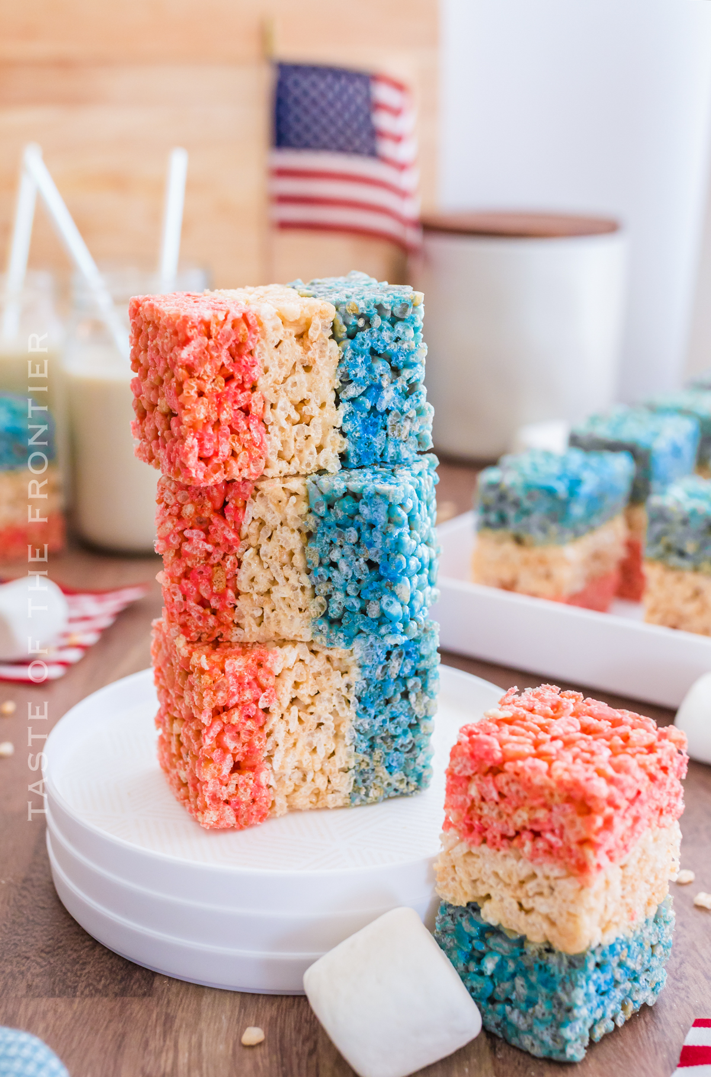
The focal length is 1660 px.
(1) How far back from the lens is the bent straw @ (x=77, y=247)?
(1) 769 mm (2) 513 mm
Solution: 1
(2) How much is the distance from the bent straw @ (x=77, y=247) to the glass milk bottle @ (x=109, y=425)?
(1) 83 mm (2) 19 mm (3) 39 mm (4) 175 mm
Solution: 1
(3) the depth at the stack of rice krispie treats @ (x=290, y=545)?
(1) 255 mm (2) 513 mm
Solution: 2
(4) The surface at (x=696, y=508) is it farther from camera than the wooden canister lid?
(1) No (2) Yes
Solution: 1
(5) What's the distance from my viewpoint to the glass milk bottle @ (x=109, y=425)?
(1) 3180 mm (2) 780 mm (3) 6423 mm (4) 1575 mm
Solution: 2
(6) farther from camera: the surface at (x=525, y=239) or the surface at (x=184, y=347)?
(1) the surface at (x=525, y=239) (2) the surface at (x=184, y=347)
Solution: 1
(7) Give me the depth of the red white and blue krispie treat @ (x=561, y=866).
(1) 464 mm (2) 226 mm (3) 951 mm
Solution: 1
